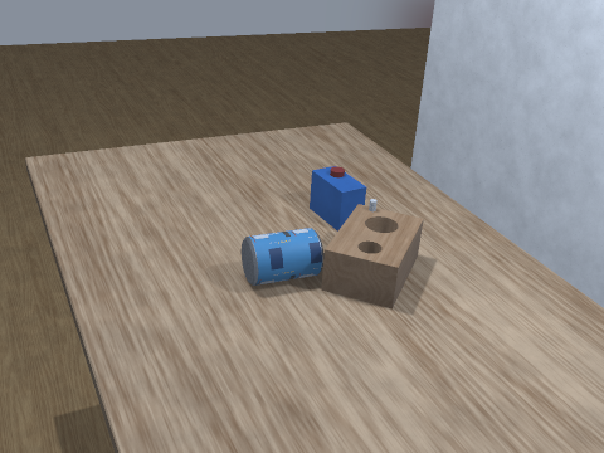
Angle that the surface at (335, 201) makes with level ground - 89°
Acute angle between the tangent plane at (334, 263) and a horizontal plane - 90°
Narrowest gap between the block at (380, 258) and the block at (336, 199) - 4 centimetres
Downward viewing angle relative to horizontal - 29°
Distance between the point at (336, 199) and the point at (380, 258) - 22 centimetres
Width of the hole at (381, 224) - 5 centimetres
